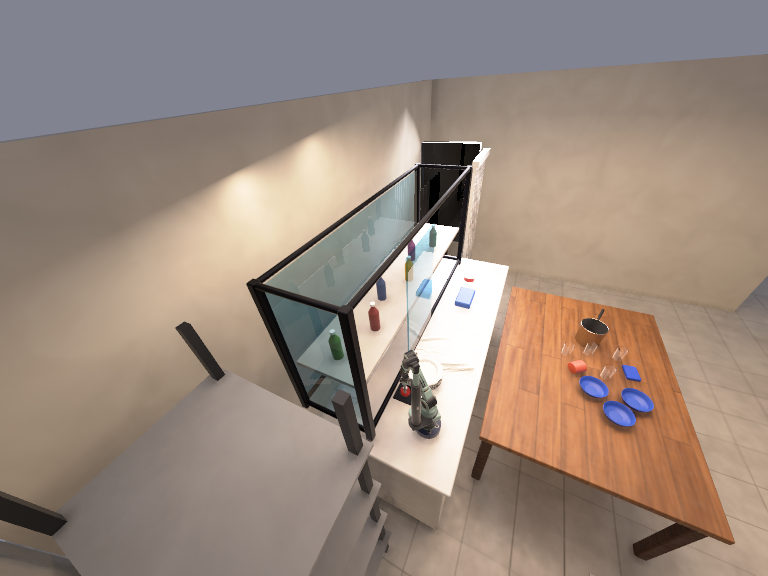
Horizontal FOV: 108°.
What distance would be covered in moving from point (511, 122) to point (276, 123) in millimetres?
3036

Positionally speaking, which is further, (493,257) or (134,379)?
(493,257)

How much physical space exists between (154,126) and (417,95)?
2942 mm

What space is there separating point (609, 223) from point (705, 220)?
0.856 meters

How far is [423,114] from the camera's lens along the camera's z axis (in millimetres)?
3496

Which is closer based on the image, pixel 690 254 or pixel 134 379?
pixel 134 379

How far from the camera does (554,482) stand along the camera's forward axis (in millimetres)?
2226

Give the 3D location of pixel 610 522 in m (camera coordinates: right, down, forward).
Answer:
(1.641, 1.699, 2.011)

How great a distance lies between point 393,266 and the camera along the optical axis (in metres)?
2.467

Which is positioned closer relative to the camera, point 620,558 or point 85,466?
point 85,466

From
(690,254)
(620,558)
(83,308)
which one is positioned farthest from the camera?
(690,254)

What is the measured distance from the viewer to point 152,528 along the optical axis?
858mm

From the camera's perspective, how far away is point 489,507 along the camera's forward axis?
6.981ft

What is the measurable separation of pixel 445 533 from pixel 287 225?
247.6cm

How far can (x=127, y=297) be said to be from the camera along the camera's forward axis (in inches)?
45.77

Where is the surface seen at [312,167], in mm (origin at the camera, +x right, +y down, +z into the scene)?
(-505, -851, 1960)

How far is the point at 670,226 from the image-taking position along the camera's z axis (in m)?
3.306

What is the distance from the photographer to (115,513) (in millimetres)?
896

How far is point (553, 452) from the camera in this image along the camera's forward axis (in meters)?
1.726

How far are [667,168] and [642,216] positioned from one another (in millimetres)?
553

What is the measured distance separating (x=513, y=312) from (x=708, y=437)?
74.64 inches

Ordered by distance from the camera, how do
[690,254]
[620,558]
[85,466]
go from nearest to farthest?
[85,466] → [620,558] → [690,254]

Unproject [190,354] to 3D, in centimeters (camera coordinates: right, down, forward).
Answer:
(-102.0, 35.1, 146.3)
